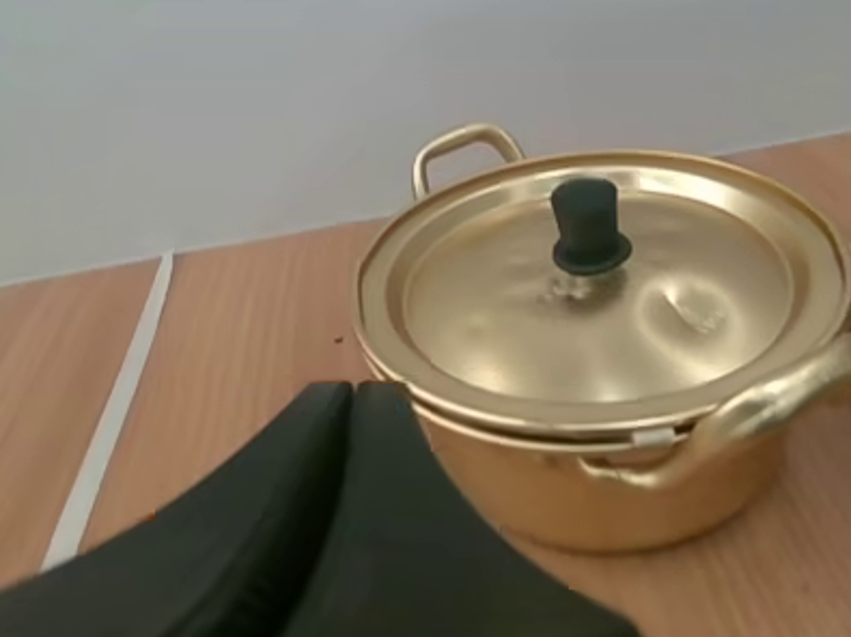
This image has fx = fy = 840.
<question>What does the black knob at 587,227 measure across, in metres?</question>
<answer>approximately 0.020 metres</answer>
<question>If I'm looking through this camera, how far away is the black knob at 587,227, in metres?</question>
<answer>approximately 0.277 metres</answer>
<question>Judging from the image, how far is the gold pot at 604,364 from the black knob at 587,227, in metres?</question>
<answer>approximately 0.048 metres</answer>
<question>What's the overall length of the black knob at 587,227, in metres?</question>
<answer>approximately 0.032 metres</answer>
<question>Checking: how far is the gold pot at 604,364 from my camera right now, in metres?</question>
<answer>approximately 0.250 metres</answer>
